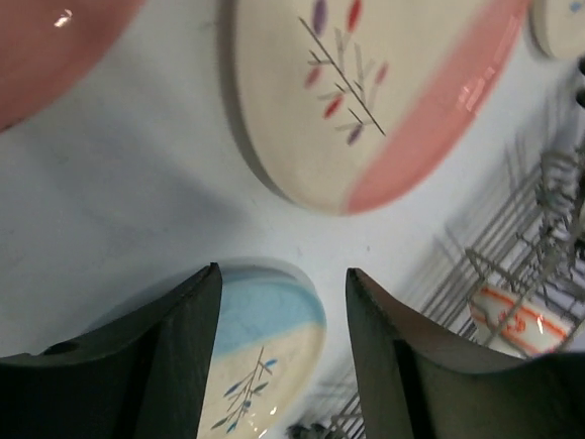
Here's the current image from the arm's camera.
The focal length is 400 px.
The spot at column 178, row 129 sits 15.7 centimetres from the camera.
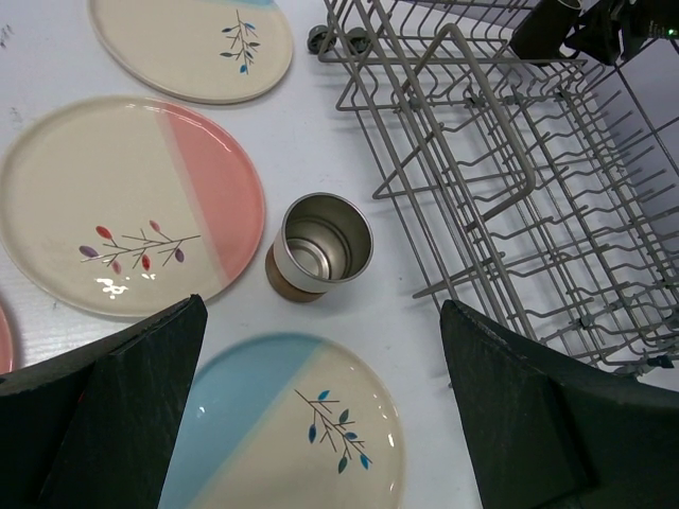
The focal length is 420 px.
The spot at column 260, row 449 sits 32.7 centimetres from the camera.
